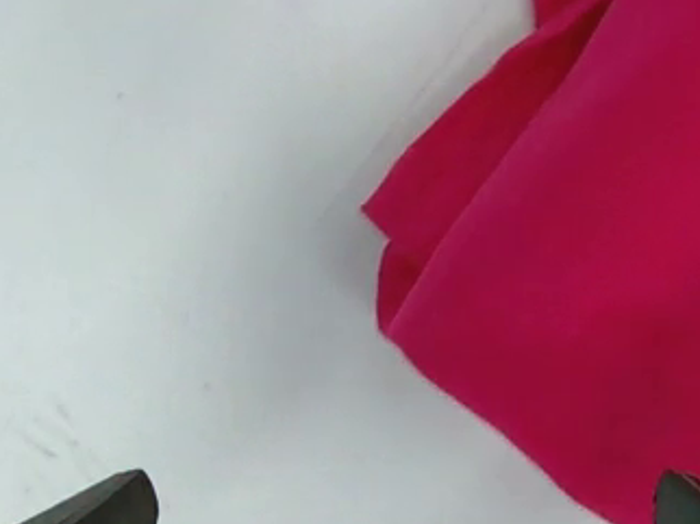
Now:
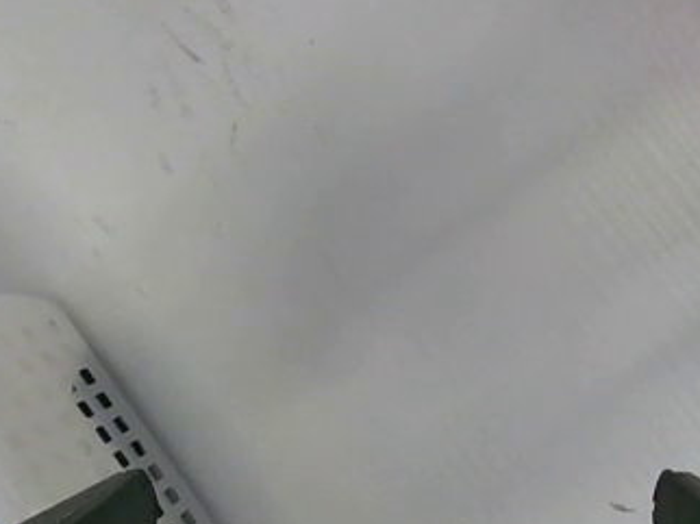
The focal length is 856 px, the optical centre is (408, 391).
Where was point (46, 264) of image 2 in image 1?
out of view
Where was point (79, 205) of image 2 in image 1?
out of view
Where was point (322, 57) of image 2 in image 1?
[151, 447]
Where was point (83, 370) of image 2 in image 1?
out of view
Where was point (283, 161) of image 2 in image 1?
out of view
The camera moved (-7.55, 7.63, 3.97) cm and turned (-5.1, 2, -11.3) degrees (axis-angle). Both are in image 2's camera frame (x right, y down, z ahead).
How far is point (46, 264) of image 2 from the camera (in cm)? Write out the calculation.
Match in image 1: out of view, so can't triangulate
Estimated depth ≈ 32.1 cm
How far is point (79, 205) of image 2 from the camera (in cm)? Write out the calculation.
Match in image 1: out of view, so can't triangulate
Estimated depth ≈ 30.8 cm
